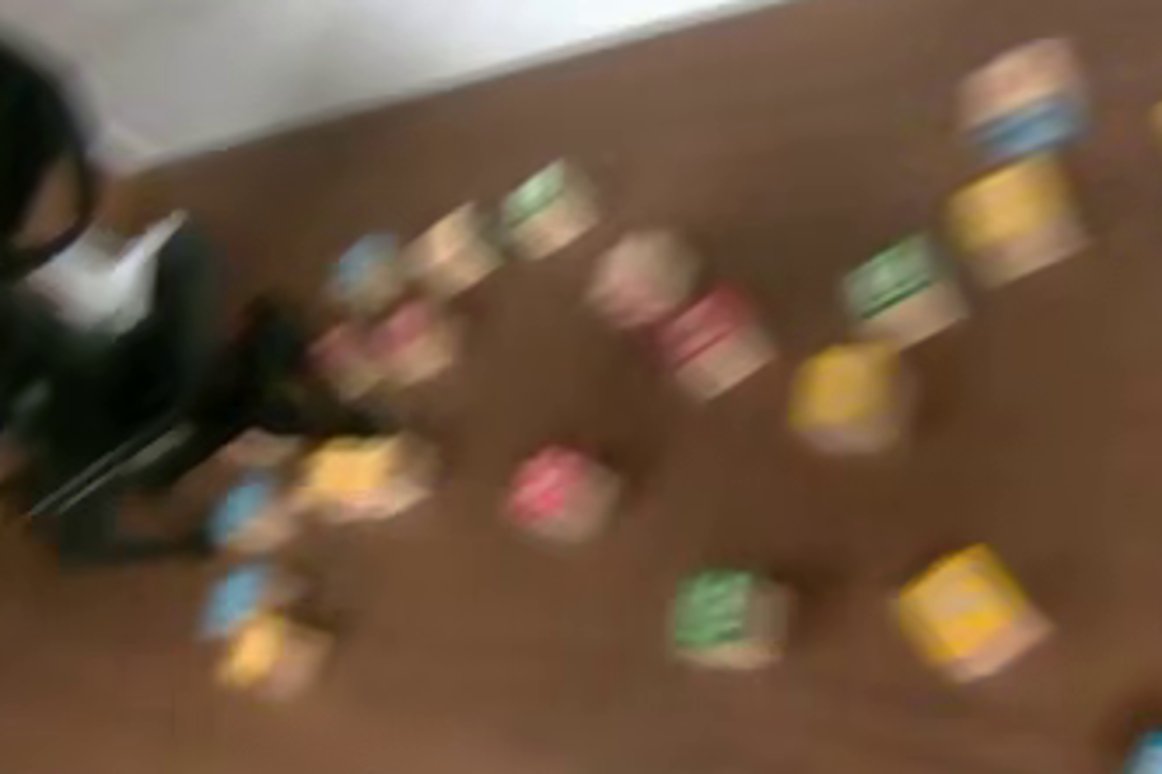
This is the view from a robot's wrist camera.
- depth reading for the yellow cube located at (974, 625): 39 centimetres.
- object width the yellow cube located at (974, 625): 4 centimetres.
